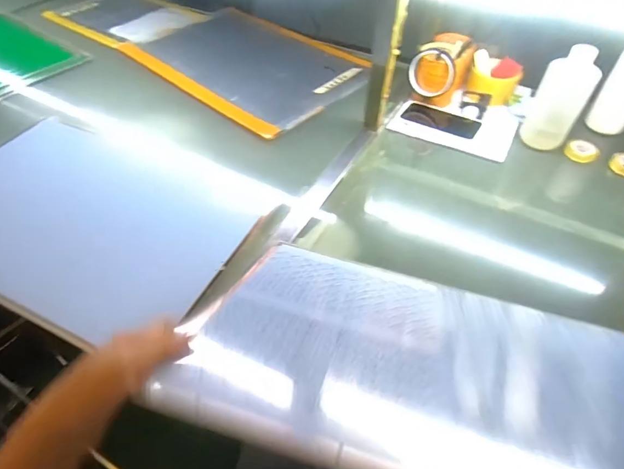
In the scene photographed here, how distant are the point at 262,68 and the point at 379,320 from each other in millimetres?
730

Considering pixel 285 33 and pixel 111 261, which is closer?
pixel 111 261

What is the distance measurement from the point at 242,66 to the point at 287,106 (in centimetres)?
21.6

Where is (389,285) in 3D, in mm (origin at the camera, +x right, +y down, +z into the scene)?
(96, 64, 519)

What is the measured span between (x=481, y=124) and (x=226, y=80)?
543 millimetres

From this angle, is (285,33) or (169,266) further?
(285,33)

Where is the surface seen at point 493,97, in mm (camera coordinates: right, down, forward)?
(366, -277, 843)

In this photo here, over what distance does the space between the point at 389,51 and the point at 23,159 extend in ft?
2.234

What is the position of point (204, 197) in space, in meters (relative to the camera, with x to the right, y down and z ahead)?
(-0.233, -0.080, 0.887)

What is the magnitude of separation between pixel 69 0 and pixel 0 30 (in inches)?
9.73

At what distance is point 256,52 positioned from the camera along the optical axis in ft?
3.269

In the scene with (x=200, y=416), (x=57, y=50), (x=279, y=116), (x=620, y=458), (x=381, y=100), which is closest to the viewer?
(x=200, y=416)

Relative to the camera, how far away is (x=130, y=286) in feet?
2.765

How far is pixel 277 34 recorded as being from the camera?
1.048 meters

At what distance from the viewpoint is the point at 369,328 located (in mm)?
411

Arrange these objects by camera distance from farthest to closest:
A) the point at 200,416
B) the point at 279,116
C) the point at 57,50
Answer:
the point at 57,50 → the point at 279,116 → the point at 200,416

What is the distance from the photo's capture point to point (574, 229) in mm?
639

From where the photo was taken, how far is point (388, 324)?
1.401 ft

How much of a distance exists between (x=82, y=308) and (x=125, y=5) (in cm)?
87.5

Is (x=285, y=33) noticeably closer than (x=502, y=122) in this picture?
No

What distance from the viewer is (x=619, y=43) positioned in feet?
2.278

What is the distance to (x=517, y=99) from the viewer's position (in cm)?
82.3

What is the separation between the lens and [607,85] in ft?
2.479
